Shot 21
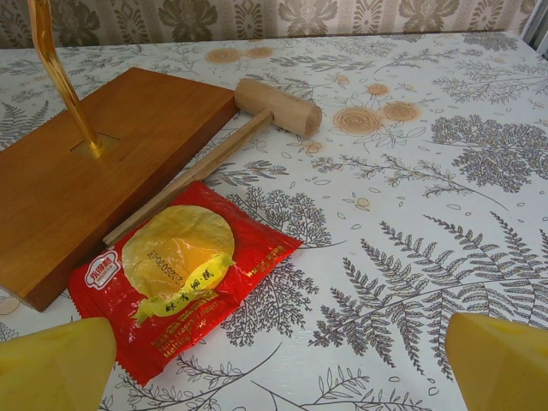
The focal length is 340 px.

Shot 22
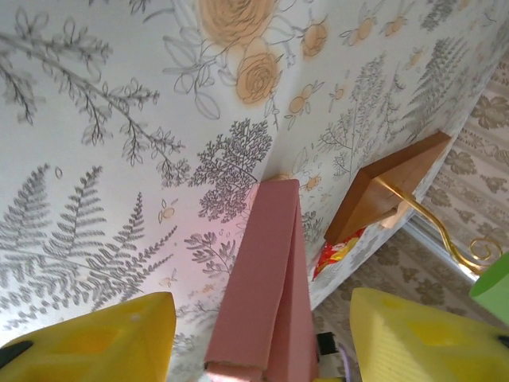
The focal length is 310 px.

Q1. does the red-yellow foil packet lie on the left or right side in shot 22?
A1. right

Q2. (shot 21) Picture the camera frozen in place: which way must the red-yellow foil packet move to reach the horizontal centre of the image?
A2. right

